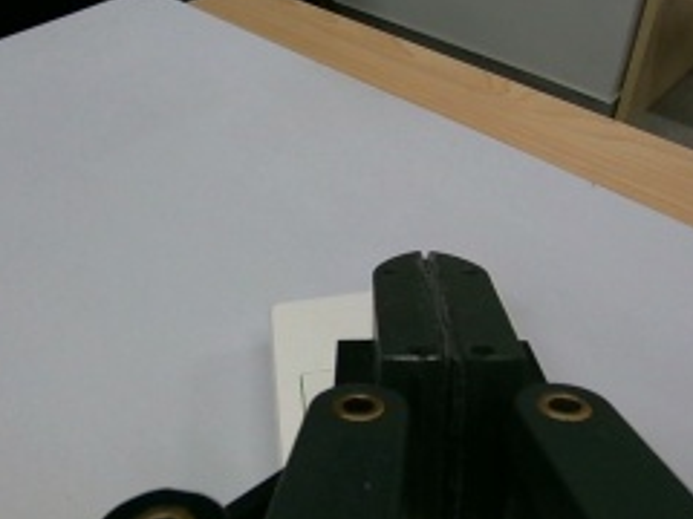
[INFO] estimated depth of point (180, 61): 42.9 cm
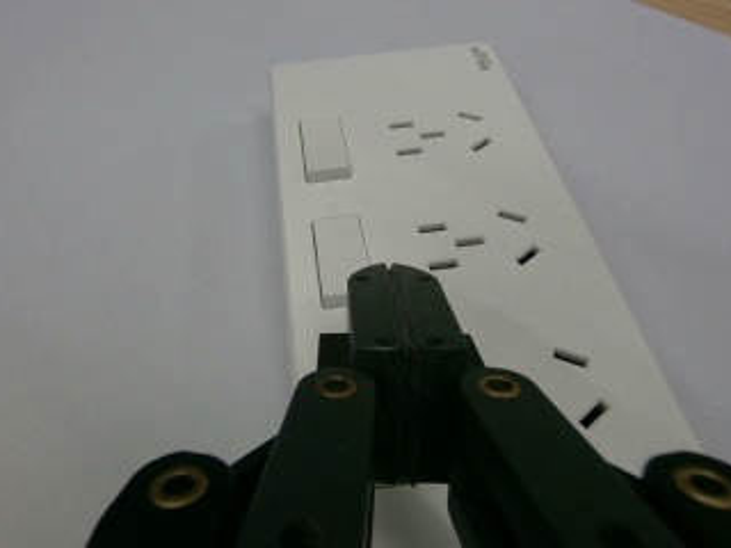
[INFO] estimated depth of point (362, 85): 17.6 cm
